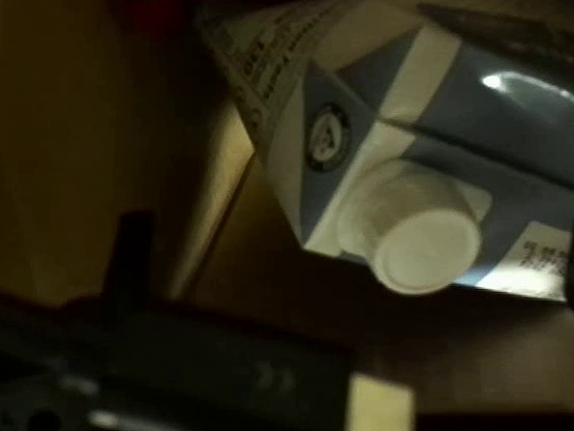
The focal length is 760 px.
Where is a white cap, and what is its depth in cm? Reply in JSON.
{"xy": [406, 223], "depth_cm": 16.5}
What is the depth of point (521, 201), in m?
0.180
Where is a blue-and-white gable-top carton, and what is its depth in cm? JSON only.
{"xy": [461, 111], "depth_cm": 16.9}
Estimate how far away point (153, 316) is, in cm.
9.5
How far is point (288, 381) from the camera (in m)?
0.089
